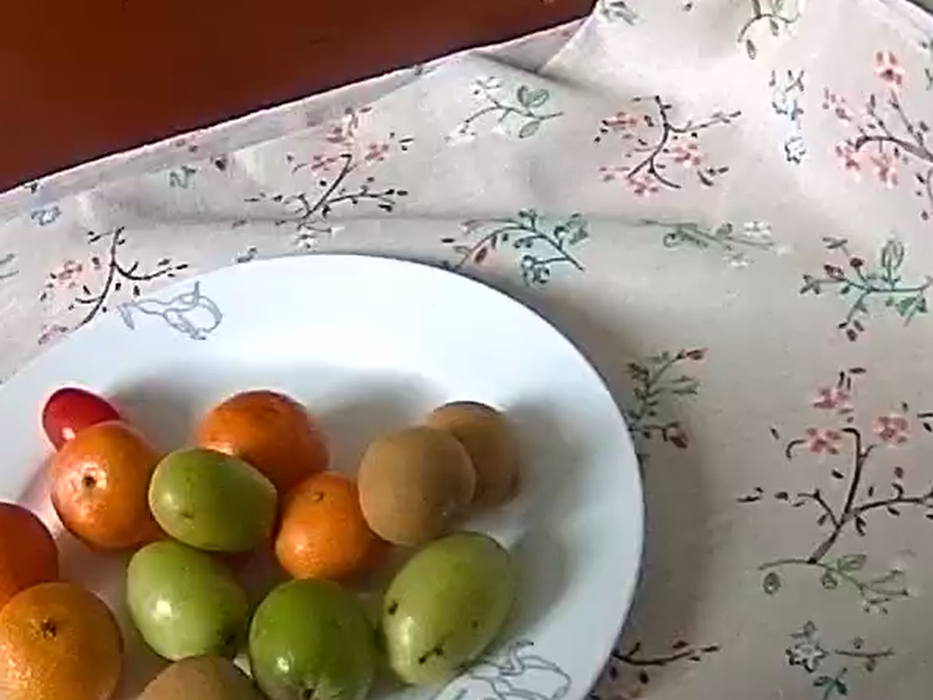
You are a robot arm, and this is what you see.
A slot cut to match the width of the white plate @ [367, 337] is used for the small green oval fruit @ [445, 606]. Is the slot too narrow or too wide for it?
Too wide
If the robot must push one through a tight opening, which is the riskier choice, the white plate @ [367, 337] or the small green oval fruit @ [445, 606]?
The white plate
